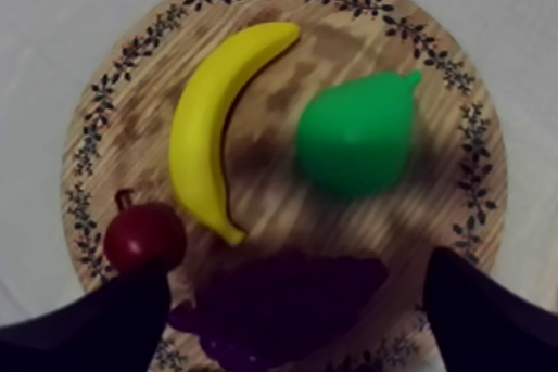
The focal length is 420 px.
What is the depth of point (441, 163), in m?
0.255
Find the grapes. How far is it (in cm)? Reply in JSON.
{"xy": [274, 300], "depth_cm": 21.9}
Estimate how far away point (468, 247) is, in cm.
24.1
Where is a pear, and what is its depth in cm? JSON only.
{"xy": [355, 132], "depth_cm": 22.3}
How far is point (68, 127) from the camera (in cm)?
27.7
